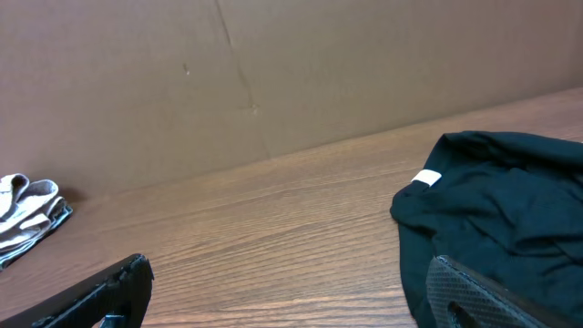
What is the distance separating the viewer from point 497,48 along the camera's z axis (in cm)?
52.8

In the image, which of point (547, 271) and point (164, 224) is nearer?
point (547, 271)

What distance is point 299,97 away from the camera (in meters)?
0.584

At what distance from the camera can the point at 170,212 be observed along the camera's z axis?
55.5 cm

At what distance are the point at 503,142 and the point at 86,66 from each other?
2.311 feet

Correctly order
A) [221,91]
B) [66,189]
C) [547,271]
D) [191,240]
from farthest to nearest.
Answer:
[66,189] → [221,91] → [191,240] → [547,271]

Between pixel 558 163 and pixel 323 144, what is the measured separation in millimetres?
390

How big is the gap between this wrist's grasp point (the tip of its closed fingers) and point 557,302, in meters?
0.242

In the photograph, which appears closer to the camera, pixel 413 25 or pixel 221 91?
pixel 413 25

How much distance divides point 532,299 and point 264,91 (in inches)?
19.37

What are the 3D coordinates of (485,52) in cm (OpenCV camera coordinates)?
(35.8, -20.0, 53.1)

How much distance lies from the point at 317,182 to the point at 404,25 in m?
0.315

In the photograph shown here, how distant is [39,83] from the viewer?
0.594 metres

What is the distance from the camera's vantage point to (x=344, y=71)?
557 millimetres

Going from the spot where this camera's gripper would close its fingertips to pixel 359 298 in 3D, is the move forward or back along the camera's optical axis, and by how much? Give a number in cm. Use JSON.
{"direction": "forward", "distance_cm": 19.2}

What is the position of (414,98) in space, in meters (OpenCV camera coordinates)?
(0.247, -0.125, 0.578)

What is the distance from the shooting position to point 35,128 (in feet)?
2.121

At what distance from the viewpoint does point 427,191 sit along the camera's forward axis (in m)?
0.362

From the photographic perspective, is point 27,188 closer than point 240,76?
No

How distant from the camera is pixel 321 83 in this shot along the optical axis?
22.40 inches

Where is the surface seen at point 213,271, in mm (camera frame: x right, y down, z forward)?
(-97, 140, 378)

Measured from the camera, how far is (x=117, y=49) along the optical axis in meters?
0.554

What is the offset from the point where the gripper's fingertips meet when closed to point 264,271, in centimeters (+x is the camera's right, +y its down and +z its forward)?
(-2.9, 9.6, 25.8)

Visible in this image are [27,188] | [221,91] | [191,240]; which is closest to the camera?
[191,240]

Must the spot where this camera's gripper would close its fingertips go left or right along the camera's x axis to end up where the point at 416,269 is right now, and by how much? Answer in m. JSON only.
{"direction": "right", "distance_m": 0.124}

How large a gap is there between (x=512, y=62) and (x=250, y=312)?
0.611 metres

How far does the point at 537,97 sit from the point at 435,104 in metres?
0.178
